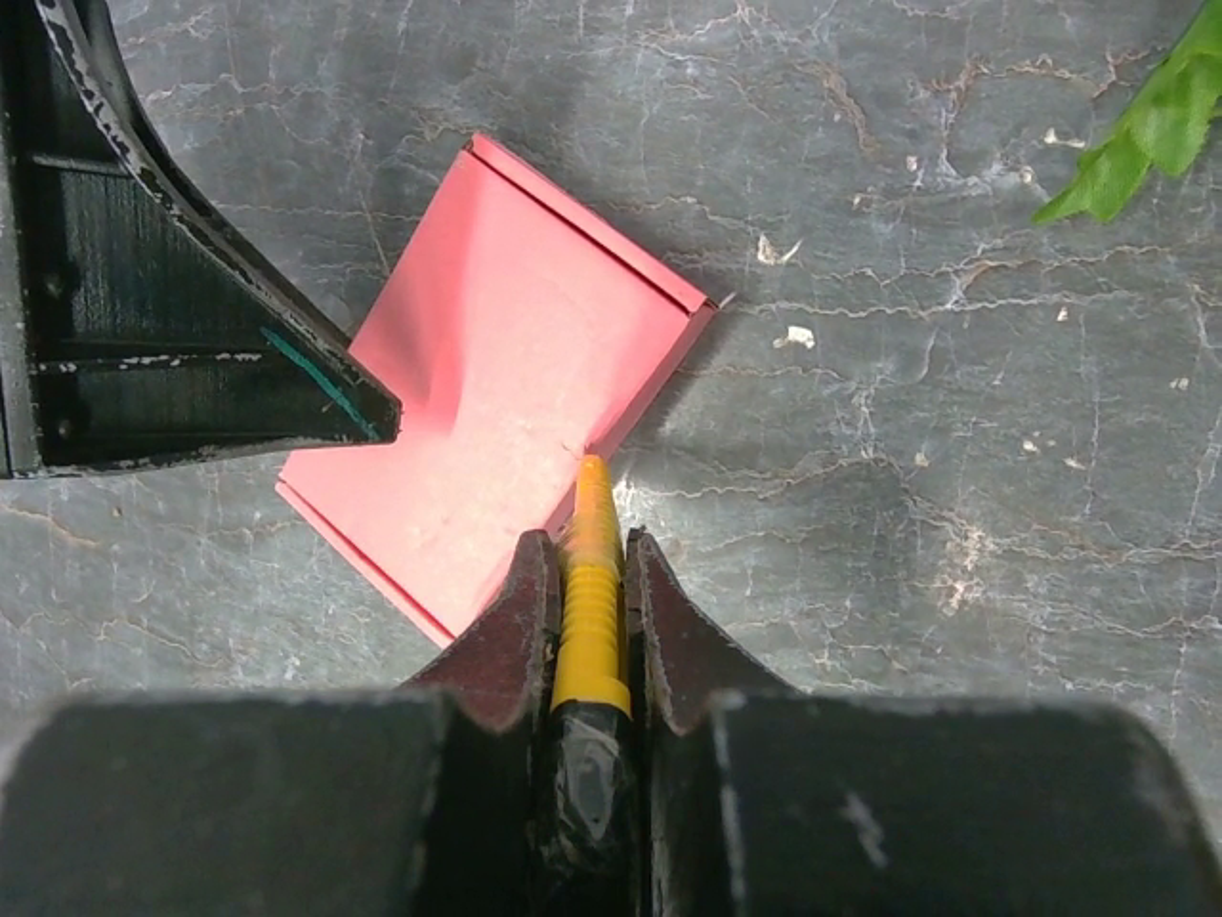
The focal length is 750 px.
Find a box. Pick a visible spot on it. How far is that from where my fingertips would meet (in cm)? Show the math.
Where the fingertips would meet: at (596, 551), depth ≈ 14.9 cm
Box: at (524, 329), depth ≈ 20.5 cm
Ahead = object depth - fingertip depth = 20.5 - 14.9 = 5.6 cm
Right of the fingertips ≈ -2.1 cm
Down from the fingertips ≈ -5.4 cm
Distance = √(ahead² + right² + down²) = √(5.6² + (-2.1)² + (-5.4)²) = 8.1 cm
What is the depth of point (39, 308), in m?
0.14
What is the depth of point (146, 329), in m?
0.16
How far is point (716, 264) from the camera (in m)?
0.21
